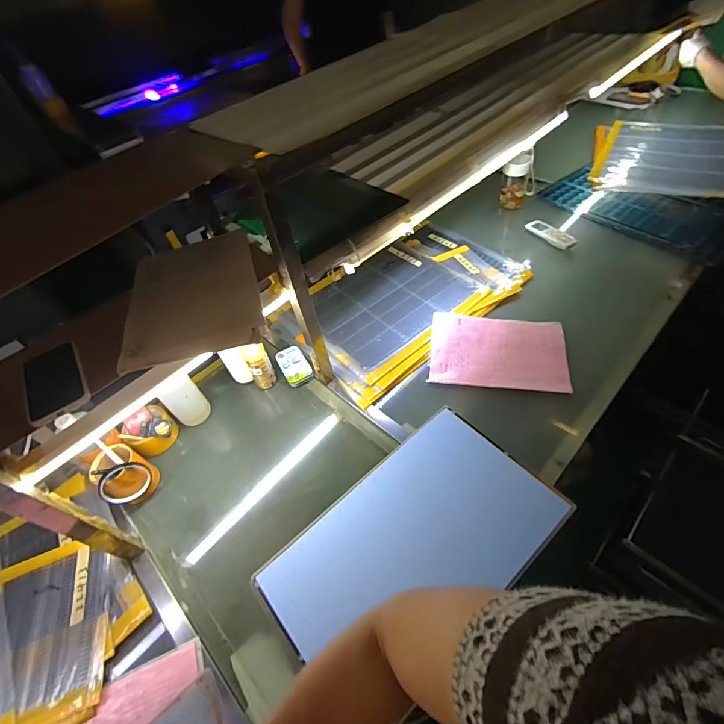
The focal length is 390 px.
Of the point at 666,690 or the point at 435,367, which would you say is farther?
the point at 435,367

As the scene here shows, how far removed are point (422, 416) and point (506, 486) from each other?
214 millimetres

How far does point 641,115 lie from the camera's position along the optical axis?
182.7 centimetres

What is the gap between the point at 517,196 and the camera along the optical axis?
1255 mm

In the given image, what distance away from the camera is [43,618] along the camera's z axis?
61.4 centimetres

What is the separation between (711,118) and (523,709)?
222.5 centimetres

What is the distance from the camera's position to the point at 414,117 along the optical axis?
3.529 ft

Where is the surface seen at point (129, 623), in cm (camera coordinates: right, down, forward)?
(-36.5, 41.0, 60.8)

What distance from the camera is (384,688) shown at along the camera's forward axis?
0.314 metres

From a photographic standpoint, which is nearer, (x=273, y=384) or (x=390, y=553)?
(x=390, y=553)

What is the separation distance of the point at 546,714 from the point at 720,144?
1.904m

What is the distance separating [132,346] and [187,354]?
8.0 centimetres

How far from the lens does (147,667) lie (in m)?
0.576

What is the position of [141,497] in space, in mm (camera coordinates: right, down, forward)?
(-421, 260, 743)

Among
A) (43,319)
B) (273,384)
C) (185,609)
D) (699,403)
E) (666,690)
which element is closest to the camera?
(666,690)

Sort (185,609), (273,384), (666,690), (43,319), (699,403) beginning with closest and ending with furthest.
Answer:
(666,690)
(185,609)
(273,384)
(43,319)
(699,403)

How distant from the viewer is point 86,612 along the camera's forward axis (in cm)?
62.3

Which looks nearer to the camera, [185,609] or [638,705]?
[638,705]

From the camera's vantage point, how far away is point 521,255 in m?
1.349

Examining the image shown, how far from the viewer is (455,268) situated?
3.601 feet

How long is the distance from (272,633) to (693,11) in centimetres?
213.0

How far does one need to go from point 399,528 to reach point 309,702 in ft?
1.286

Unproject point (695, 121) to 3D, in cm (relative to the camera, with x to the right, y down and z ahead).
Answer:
(139.0, -100.3, 161.8)
